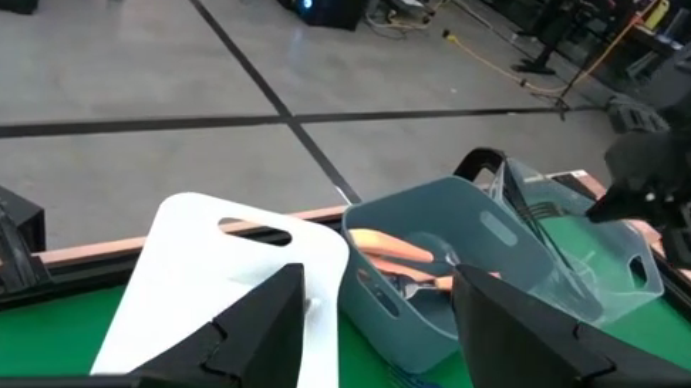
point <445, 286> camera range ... 0.420 metres
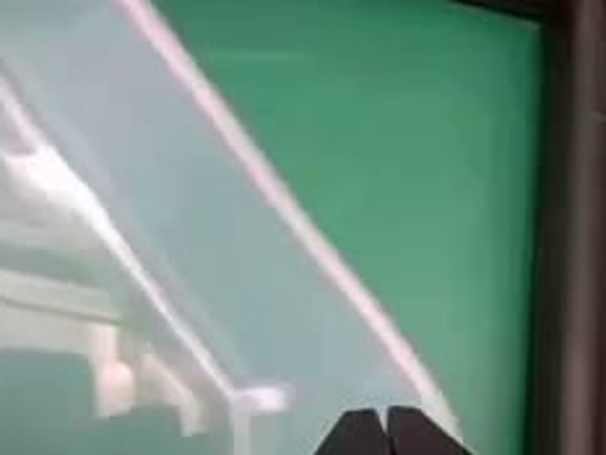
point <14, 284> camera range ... 0.174 metres
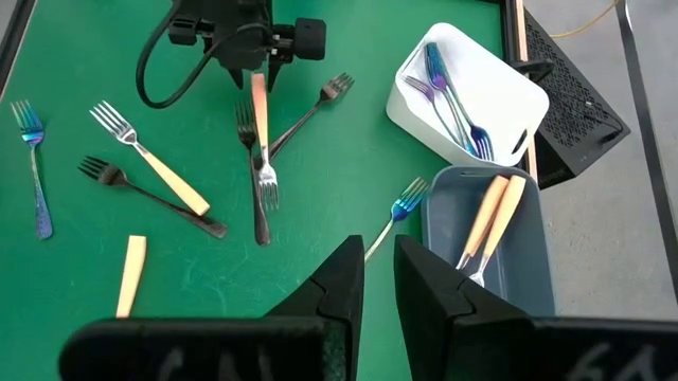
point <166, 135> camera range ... 0.464 metres
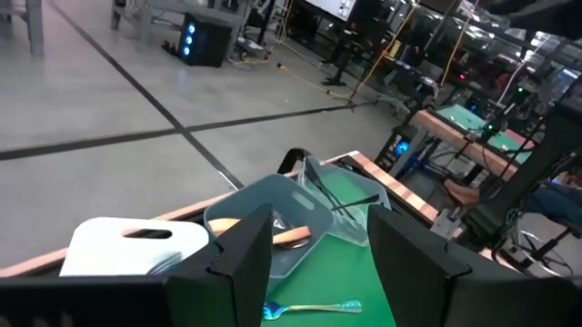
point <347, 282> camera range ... 0.508 metres
